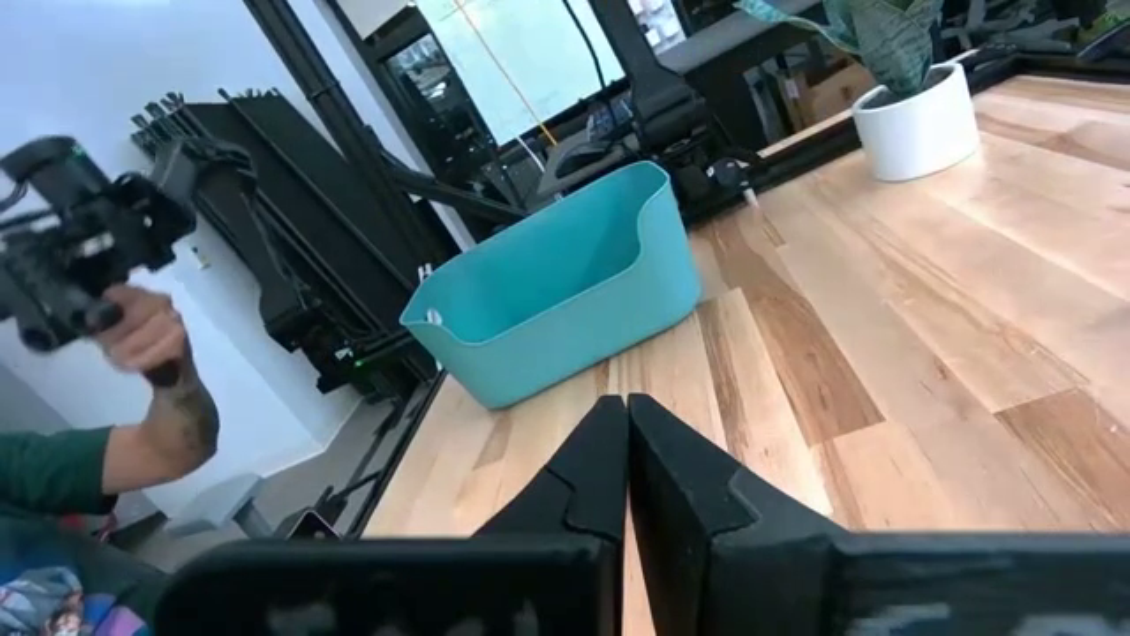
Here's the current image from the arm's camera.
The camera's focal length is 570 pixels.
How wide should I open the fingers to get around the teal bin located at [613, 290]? ~24.2 cm.
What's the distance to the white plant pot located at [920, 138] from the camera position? ~51.3 cm.
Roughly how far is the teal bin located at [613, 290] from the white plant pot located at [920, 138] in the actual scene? ~31.7 cm.
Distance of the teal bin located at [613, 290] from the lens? ~47.0 cm.
